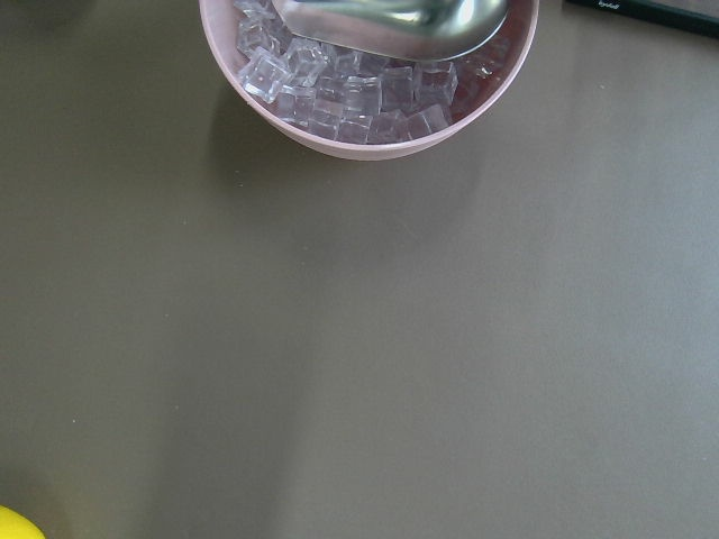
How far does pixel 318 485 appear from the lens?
35.2 centimetres

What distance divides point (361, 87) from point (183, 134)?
14.3 cm

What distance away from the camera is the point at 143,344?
365 millimetres

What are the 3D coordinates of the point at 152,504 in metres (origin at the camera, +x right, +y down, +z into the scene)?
(-0.141, 0.160, 0.350)

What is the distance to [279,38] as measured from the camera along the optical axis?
33.5 centimetres

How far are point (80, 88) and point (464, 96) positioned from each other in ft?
0.939

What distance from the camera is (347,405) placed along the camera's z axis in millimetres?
360

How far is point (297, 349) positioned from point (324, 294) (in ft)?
0.141

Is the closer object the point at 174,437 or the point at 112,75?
the point at 174,437

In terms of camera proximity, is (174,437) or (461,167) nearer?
(174,437)

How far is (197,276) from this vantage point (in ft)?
1.220

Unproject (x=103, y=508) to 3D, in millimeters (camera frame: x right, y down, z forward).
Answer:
(-173, 162, 349)

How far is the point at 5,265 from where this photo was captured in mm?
372

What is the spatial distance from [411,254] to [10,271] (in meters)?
0.288

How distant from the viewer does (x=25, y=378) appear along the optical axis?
1.184ft

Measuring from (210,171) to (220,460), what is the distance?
206 millimetres

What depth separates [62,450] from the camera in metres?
0.354

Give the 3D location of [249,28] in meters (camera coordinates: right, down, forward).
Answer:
(-0.071, -0.153, 0.331)

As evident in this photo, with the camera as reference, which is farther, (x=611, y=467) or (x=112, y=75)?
(x=112, y=75)

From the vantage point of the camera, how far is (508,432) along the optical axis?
35.8cm

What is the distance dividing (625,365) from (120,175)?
0.388m
